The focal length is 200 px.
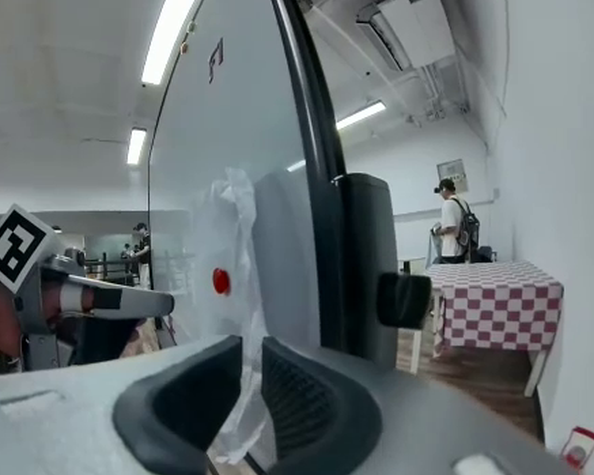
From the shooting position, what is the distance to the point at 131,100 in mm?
2238

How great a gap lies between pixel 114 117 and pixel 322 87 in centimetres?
436.2

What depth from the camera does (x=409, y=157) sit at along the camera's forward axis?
356.7cm

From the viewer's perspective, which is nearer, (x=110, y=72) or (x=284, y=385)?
(x=284, y=385)

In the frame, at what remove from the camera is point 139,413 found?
0.034 meters

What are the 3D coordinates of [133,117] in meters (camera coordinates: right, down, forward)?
(-2.784, -2.177, 2.583)

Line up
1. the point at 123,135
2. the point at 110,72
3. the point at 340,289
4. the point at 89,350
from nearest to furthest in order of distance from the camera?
the point at 340,289 < the point at 89,350 < the point at 110,72 < the point at 123,135

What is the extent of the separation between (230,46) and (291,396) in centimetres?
34.1

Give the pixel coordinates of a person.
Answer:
[451, 221]

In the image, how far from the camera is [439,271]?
5.696ft

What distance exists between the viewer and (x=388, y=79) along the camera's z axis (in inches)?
103.83

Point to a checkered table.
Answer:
(490, 296)

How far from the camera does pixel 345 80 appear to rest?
2734 millimetres

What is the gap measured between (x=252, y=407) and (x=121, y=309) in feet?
0.470

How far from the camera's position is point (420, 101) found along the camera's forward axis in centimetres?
309.8

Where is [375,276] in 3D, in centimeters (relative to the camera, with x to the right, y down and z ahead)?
(3.5, 1.7, 9.1)

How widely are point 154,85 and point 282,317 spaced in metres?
3.754

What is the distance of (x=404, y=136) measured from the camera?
357.0 cm

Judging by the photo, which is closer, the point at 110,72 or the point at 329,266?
the point at 329,266
